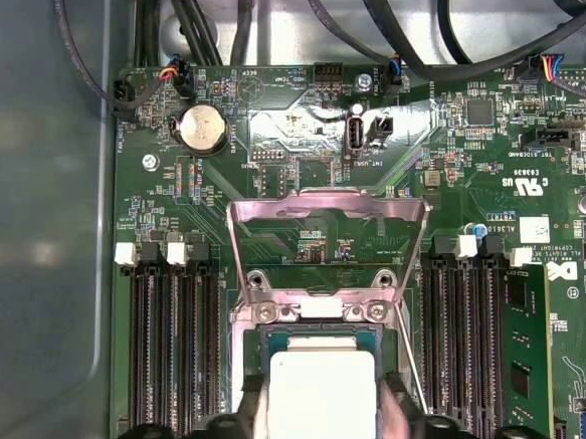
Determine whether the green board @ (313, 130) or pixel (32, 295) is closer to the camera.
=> Pixel (32, 295) is nearer the lens.
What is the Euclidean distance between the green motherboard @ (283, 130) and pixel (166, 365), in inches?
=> Around 4.5 inches, point to point.
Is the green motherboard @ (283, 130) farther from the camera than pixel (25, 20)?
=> yes
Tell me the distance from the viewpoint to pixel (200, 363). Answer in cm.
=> Estimated at 16.9 centimeters.
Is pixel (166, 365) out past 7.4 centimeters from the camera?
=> yes
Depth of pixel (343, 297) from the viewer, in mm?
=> Roughly 165 millimeters.
